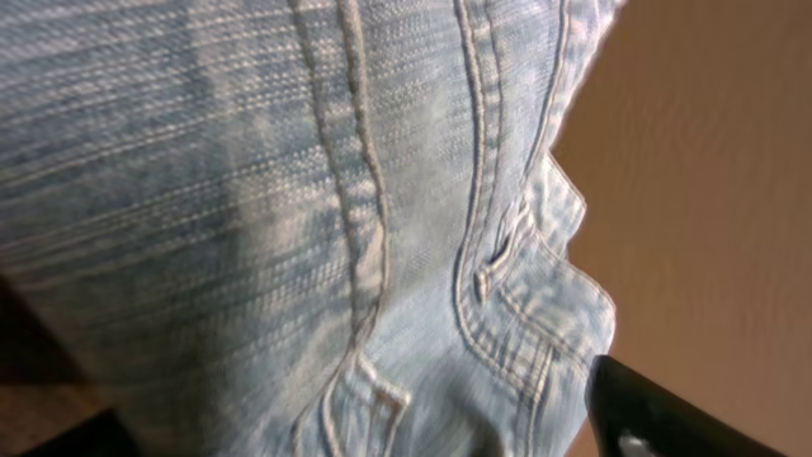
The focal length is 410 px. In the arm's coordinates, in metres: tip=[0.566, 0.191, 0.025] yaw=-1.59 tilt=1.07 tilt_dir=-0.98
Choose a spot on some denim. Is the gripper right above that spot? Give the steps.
Denim: at (292, 202)
Spot straight below the gripper: (383, 371)
Error right in the picture: about -0.041 m
Error up in the picture: about 0.035 m
Picture right, in the arm's axes = (cos(yaw), sin(yaw)) = (cos(-1.59), sin(-1.59)) = (-0.019, -1.000)
Picture up, in the arm's axes = (-sin(yaw), cos(yaw)) = (1.000, -0.019)
Move = error right * picture right + error up * picture up = -0.041 * (-0.019, -1.000) + 0.035 * (1.000, -0.019) = (0.036, 0.040) m
New position = tip + move = (0.566, 0.191) + (0.036, 0.040) = (0.602, 0.231) m
Distance to move = sqrt(0.036^2 + 0.040^2) = 0.054 m
Lined up (within 0.02 m)? 0.054 >= 0.02, so no
